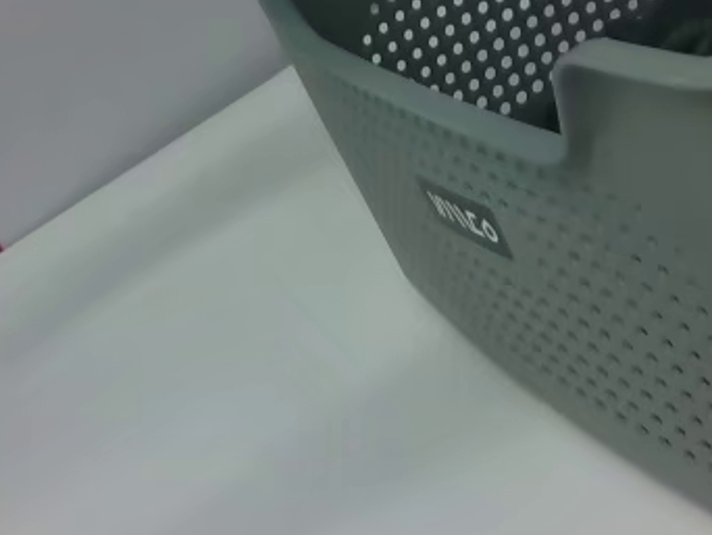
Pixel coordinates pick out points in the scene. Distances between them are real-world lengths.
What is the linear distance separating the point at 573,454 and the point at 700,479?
7.0 centimetres

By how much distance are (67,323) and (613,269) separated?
44.2 cm

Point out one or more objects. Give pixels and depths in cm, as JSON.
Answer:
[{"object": "storage bin", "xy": [648, 273], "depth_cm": 35.1}]

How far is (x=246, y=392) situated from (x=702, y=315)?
0.30 meters

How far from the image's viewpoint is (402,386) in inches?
21.85

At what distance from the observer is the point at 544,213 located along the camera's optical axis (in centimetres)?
38.0

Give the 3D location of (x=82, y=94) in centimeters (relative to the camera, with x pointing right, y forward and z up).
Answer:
(-18.7, 85.1, 11.8)

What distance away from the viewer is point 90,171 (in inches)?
34.50

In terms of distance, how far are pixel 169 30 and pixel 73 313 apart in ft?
0.76

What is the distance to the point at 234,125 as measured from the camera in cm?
85.9

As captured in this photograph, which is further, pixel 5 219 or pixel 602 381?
pixel 5 219

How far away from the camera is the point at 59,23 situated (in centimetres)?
82.5

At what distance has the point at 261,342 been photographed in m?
0.63

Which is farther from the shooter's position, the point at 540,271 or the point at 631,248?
the point at 540,271

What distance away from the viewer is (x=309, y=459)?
1.783 ft

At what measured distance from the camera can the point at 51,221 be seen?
870 mm

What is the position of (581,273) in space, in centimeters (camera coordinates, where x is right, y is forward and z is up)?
(6.8, 38.7, -0.2)

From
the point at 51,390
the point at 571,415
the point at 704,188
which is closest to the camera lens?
the point at 704,188
